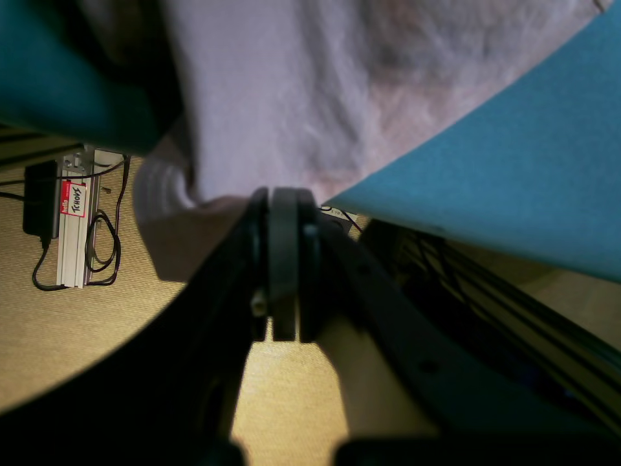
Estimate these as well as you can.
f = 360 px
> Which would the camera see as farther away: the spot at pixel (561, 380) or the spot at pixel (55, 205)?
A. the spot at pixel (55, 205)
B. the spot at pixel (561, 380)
A.
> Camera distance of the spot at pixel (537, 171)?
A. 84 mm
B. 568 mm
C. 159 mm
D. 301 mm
C.
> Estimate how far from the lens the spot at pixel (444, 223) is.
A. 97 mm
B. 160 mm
B.
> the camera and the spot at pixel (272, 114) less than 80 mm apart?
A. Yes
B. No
B.
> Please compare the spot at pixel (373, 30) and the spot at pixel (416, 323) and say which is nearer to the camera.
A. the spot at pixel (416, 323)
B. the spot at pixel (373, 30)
A.
